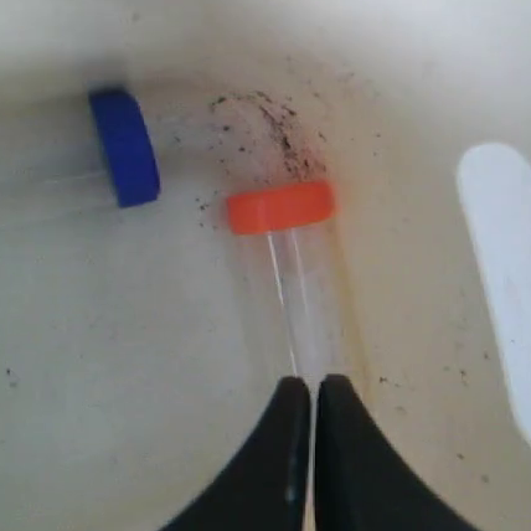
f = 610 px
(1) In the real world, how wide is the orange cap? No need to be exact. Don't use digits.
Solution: Fourteen millimetres.
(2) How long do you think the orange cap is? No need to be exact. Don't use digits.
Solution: Thirty-seven millimetres.
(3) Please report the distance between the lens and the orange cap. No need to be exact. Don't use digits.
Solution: Two hundred six millimetres.
